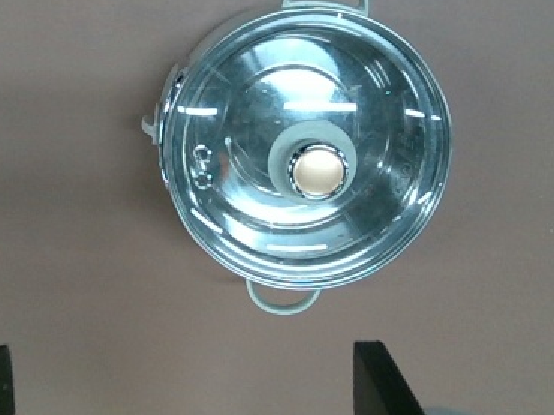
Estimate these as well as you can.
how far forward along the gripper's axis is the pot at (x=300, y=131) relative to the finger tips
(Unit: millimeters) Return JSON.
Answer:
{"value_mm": 289}
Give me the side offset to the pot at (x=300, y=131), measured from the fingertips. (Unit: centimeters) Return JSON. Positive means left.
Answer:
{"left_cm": -7.3}
